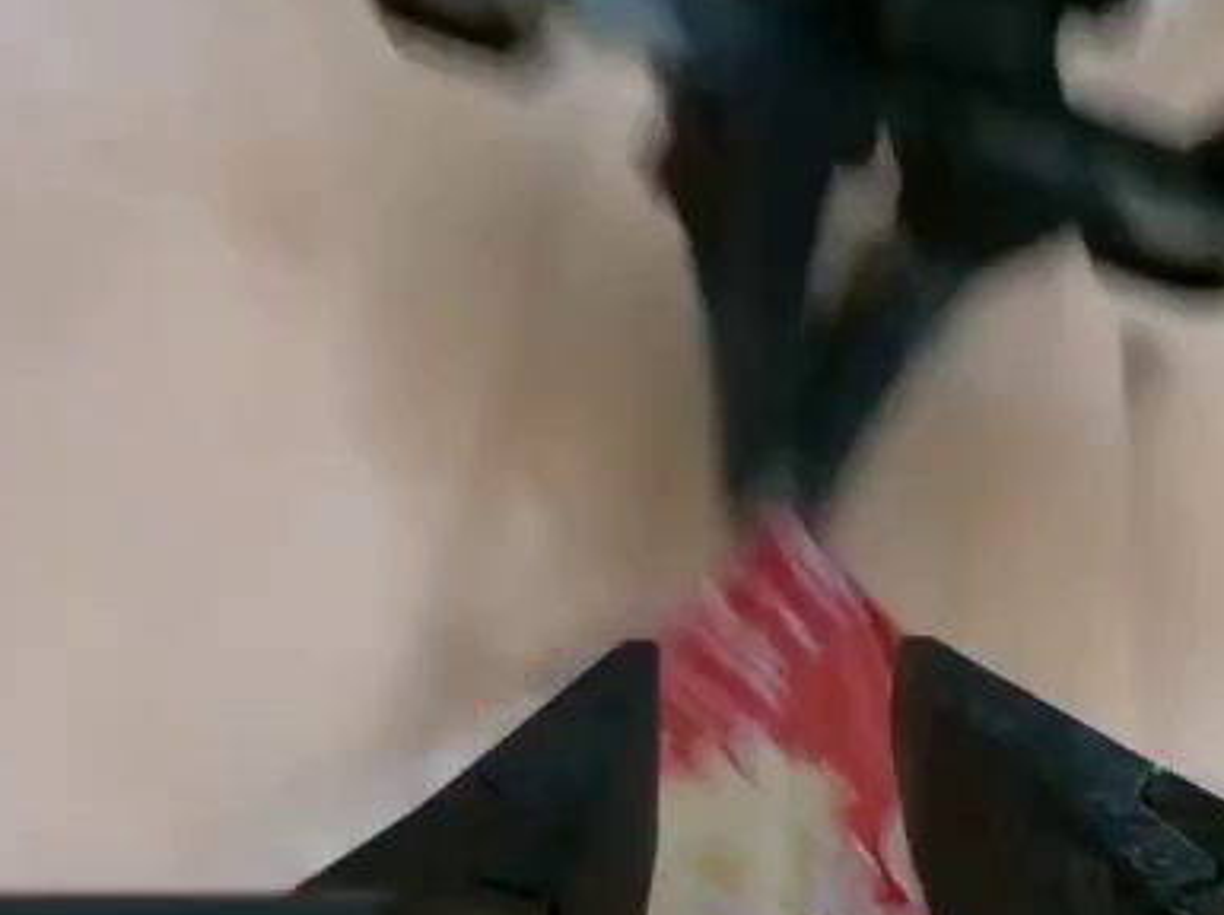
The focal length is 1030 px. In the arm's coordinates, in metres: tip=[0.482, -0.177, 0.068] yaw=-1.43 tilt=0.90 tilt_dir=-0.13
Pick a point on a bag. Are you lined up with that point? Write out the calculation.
Bag: at (770, 745)
Going straight down, the gripper lands at: (616, 831)
Error right in the picture ~ 0.022 m
Error up in the picture ~ 0.013 m
Picture right, in the arm's axes = (cos(yaw), sin(yaw)) = (cos(-1.43), sin(-1.43)) = (0.140, -0.990)
Picture up, in the arm's axes = (-sin(yaw), cos(yaw)) = (0.990, 0.140)
Move = error right * picture right + error up * picture up = 0.022 * (0.140, -0.990) + 0.013 * (0.990, 0.140) = (0.016, -0.020) m
Target = tip + move = (0.482, -0.177) + (0.016, -0.020) = (0.498, -0.197) m
Distance to move = sqrt(0.016**2 + (-0.020)**2) = 0.026 m
Lined up (within 0.02 m)? 0.026 >= 0.02, so no
